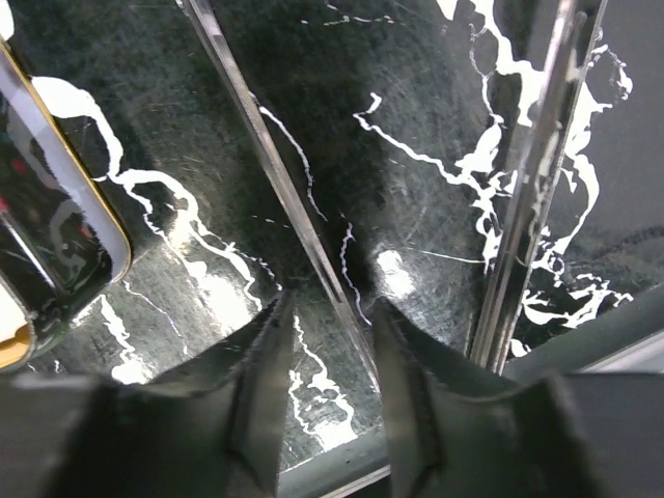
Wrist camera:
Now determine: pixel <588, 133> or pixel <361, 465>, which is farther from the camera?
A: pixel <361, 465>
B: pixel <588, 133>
A
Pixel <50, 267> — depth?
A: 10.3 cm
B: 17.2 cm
A
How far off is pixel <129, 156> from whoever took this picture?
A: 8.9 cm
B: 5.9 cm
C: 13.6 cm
C
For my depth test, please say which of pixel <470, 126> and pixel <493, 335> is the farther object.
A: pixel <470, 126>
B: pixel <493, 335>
B
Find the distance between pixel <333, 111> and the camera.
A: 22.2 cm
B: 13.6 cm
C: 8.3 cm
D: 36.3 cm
B
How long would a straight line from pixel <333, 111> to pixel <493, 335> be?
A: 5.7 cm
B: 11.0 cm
B
